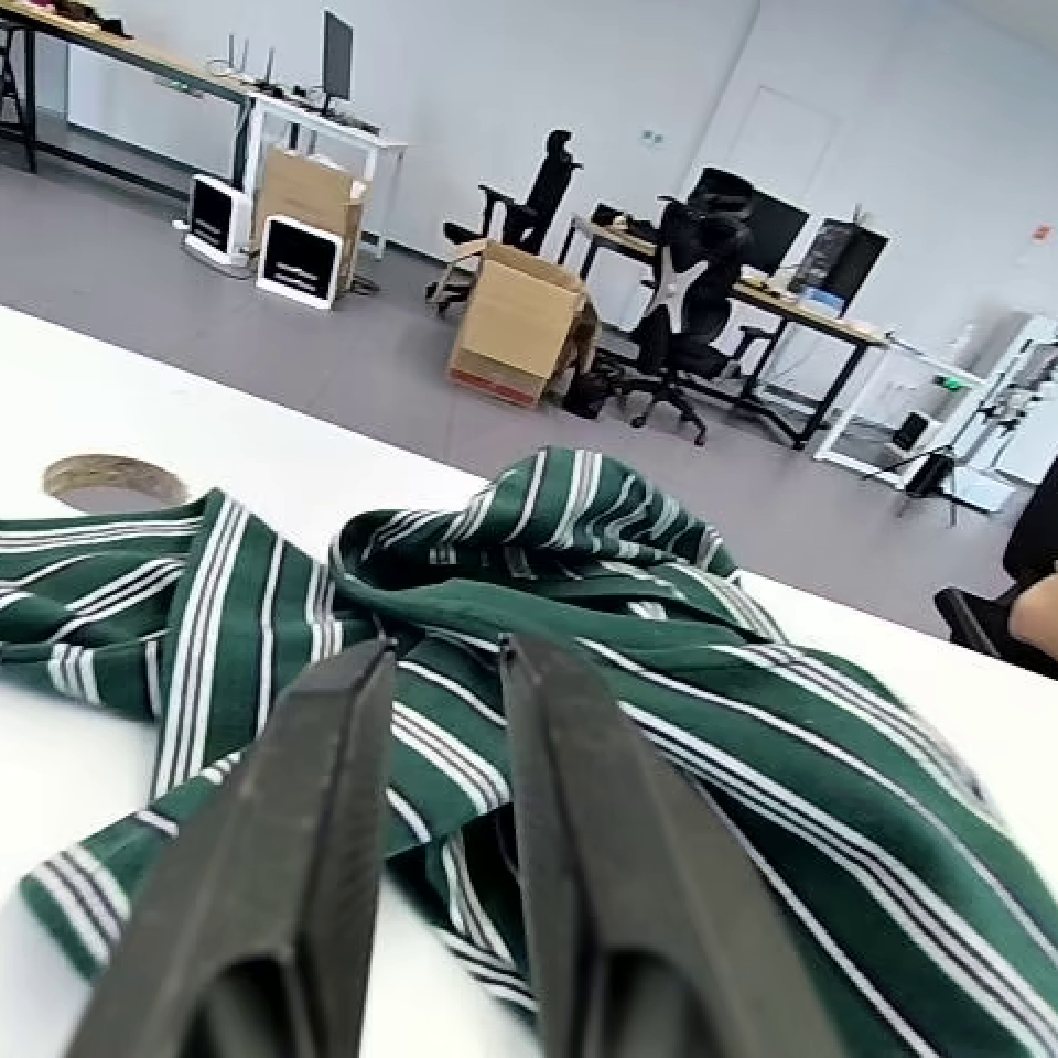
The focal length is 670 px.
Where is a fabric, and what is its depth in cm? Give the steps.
Location: (173, 618)
Edge pixels: (468, 969), (521, 463)
Apparent span = sqrt((521 - 468)^2 + (969 - 463)^2) = 509 px
Actual span ≈ 16.7 cm
Distance from the camera = focal length * actual span / apparent span = 670 * 16.7 / 509 = 22.0 cm
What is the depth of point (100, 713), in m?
0.197
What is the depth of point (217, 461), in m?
0.331
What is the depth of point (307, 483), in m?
0.345
